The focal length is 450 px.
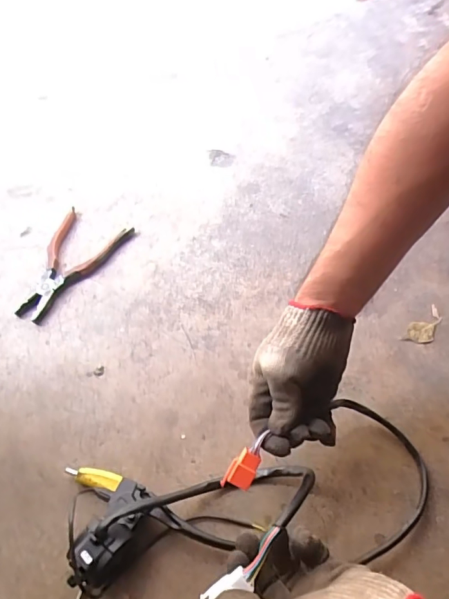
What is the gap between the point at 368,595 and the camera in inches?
11.34

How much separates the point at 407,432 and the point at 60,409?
16.13 inches

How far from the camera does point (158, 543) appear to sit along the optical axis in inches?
18.14

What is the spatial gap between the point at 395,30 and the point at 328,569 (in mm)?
1079

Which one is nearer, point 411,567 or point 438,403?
point 411,567

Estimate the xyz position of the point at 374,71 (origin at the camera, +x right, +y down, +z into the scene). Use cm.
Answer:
(30.3, -45.8, 90.0)

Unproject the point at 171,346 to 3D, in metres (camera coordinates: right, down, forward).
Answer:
(-0.067, 0.061, 0.579)

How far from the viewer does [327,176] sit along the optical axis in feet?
2.391

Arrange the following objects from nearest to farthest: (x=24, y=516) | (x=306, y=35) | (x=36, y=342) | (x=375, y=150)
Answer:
(x=375, y=150) → (x=24, y=516) → (x=36, y=342) → (x=306, y=35)

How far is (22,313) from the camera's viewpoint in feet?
2.053

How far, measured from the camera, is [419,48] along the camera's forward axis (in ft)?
3.107

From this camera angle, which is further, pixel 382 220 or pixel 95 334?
pixel 95 334

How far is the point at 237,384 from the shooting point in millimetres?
540

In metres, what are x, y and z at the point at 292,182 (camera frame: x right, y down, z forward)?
(0.113, -0.191, 0.735)

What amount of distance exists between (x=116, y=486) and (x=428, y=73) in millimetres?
469

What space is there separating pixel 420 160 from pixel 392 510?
0.349m

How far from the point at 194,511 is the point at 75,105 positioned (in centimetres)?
94.7

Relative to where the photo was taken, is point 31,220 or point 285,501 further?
point 31,220

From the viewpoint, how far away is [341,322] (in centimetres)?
39.8

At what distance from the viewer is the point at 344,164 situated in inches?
29.31

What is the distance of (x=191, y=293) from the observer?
0.623 m

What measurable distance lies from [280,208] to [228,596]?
529mm

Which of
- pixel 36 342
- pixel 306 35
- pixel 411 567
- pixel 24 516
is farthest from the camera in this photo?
pixel 306 35
